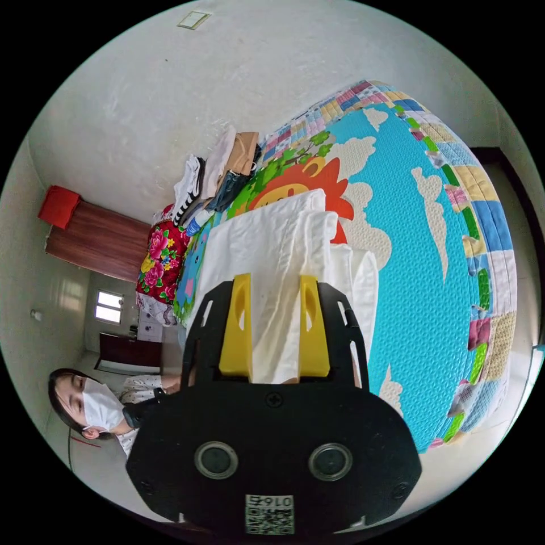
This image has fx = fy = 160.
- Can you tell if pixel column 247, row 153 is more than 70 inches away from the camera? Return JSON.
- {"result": false}
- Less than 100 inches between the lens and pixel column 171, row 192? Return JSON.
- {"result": true}
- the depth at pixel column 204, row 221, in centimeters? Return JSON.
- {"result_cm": 120.1}
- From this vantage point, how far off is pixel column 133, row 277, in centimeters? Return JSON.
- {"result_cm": 179.0}
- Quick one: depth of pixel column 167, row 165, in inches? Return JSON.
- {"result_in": 41.8}
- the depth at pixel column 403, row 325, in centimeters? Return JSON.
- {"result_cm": 20.6}
